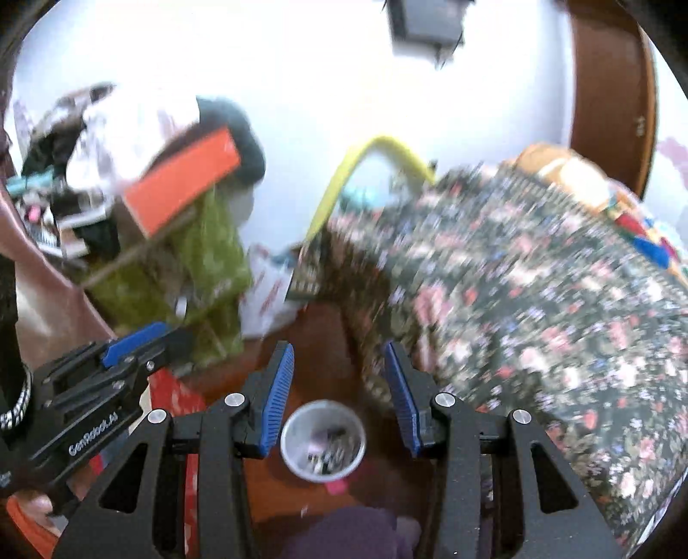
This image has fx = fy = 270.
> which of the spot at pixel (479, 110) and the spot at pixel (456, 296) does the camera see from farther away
the spot at pixel (479, 110)
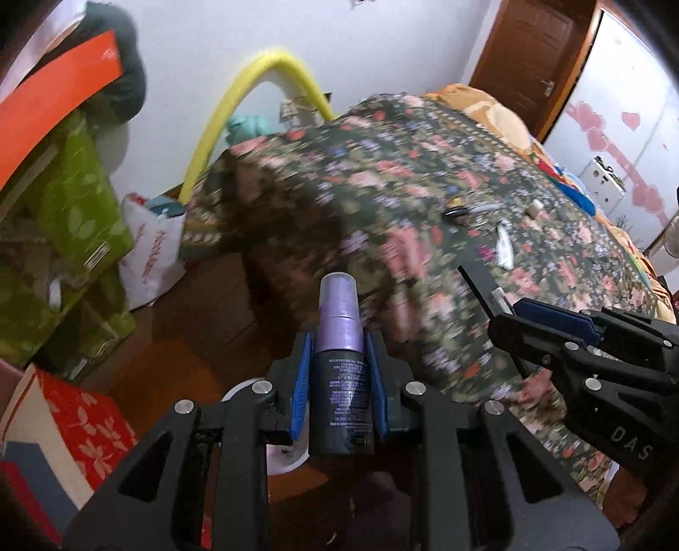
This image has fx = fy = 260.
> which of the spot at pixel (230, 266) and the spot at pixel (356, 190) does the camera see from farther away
the spot at pixel (230, 266)
